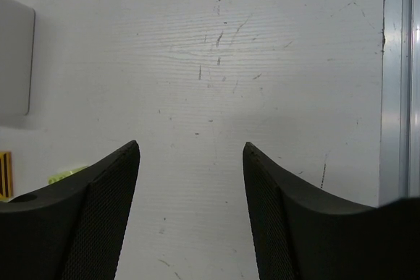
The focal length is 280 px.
(1) To center the gripper on the aluminium rail at <406, 68>, go left or right?
Solution: Should be right.
(2) How far to go forward till I'm level with the aluminium rail at <406, 68>?
Solution: The aluminium rail at <406, 68>: 5.2 inches.
